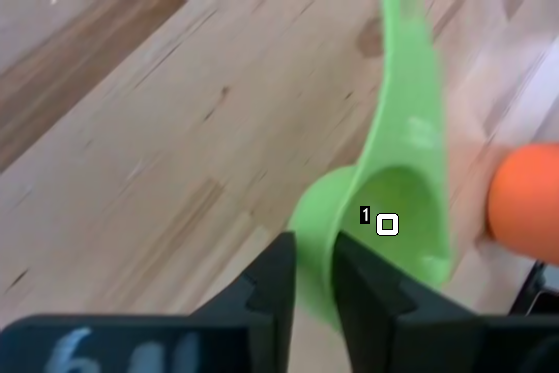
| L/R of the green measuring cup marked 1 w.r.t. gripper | right |
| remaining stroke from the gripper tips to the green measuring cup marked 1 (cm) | 3.2 |
